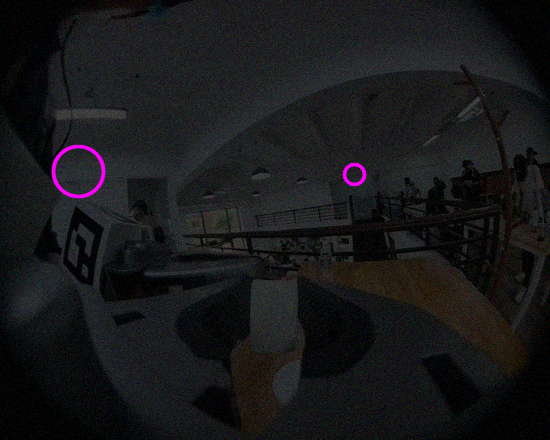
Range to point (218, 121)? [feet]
Somewhere near 5.0 feet.
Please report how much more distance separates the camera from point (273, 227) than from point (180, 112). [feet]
Estimated 19.0 feet.
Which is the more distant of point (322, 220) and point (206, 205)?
That's point (322, 220).
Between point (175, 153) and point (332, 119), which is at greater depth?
I'd go with point (332, 119).
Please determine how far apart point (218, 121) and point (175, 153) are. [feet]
It's about 5.7 feet.
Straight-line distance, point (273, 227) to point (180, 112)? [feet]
22.0 feet or so.
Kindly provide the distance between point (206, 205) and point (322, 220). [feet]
Just about 18.5 feet.
